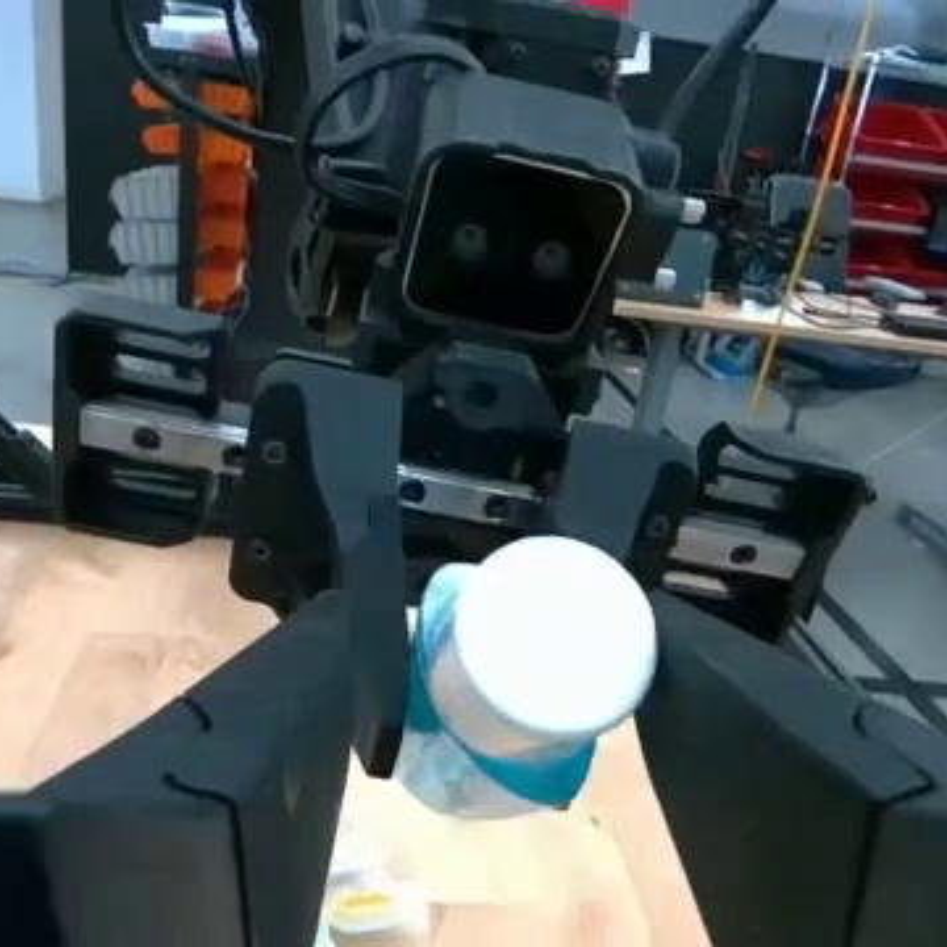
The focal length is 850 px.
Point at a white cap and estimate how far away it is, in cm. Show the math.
Pixel: (551, 653)
Endpoints: (512, 755), (587, 545)
Size in pixels = √((587 − 512)² + (755 − 545)²) = 223 px
Physical size ≈ 2.4 cm
Distance from the camera = focal length × physical size / size in pixels = 850 × 2.4 / 223 = 9.1 cm
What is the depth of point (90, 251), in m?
4.155
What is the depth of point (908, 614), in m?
2.426
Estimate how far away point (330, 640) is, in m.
0.088
